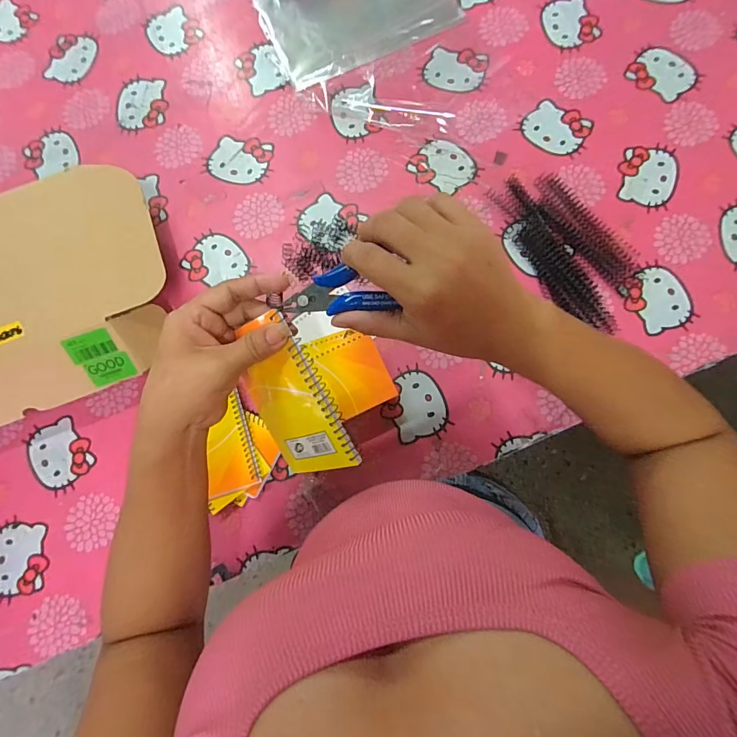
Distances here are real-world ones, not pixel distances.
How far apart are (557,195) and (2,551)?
0.801 m

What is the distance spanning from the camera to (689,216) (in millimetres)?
499

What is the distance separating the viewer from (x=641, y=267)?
1.598 feet

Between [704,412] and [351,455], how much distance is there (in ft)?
0.827

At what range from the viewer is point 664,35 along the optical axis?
1.799ft

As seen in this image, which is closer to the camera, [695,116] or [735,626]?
[735,626]

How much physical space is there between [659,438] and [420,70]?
1.801 feet

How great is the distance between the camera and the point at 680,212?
1.636ft

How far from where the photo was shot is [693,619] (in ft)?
0.658

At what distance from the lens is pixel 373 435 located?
0.473 m

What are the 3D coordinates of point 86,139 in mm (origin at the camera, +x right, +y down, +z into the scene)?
(-396, -322, 561)

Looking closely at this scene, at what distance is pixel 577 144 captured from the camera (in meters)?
0.523

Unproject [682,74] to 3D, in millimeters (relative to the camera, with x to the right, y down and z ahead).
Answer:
(419, -393, 533)

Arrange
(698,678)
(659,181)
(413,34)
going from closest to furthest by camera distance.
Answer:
(698,678), (659,181), (413,34)

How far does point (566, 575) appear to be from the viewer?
0.226 meters

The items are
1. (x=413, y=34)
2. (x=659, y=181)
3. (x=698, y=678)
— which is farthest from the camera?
(x=413, y=34)

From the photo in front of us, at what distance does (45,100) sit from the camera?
57.5 centimetres

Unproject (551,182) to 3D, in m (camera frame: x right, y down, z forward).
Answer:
(0.234, -0.238, 0.512)

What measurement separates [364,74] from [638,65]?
1.213ft

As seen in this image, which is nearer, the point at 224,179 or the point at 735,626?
the point at 735,626

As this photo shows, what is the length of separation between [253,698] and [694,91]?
2.595 ft

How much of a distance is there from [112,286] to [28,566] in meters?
0.341

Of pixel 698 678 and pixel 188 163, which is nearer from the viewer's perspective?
pixel 698 678
